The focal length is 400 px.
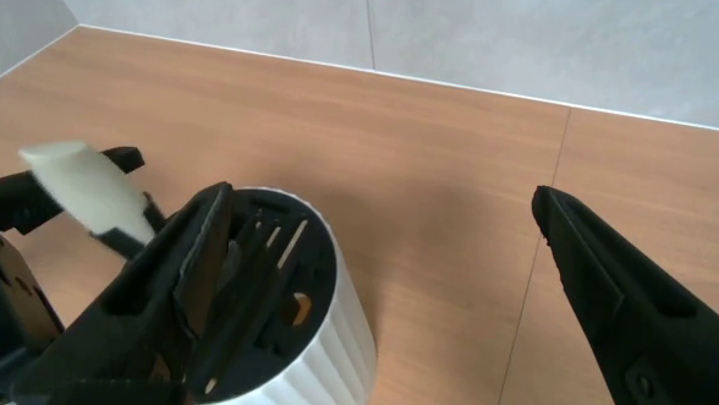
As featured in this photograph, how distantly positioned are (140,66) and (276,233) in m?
0.767

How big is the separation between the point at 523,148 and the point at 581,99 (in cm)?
11.7

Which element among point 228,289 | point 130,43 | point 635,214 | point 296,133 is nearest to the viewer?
point 228,289

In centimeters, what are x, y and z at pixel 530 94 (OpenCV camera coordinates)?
(25.0, -15.8, 58.8)

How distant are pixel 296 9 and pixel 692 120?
1.941ft

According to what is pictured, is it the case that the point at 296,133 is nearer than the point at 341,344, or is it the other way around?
the point at 341,344

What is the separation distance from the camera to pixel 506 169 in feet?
1.738

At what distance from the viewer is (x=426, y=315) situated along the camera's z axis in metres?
0.421

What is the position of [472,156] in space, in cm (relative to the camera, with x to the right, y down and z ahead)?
(15.5, -6.4, 55.2)

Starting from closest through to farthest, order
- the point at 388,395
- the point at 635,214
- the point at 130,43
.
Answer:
the point at 388,395
the point at 635,214
the point at 130,43

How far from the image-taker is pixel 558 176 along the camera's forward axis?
51.1cm

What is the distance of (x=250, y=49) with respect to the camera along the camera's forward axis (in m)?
0.768

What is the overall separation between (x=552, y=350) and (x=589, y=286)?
34.0cm

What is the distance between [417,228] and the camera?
49.1cm

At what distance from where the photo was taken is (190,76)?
78.2cm

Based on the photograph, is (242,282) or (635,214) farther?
(635,214)

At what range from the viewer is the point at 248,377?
0.682 ft

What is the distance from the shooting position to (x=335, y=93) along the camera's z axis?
68.4 centimetres

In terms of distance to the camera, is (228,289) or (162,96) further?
(162,96)

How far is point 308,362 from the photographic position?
0.221 m

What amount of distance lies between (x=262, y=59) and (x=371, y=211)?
0.443m

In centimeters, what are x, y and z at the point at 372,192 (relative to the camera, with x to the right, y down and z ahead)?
(1.7, -1.3, 53.5)

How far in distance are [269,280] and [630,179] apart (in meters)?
0.478
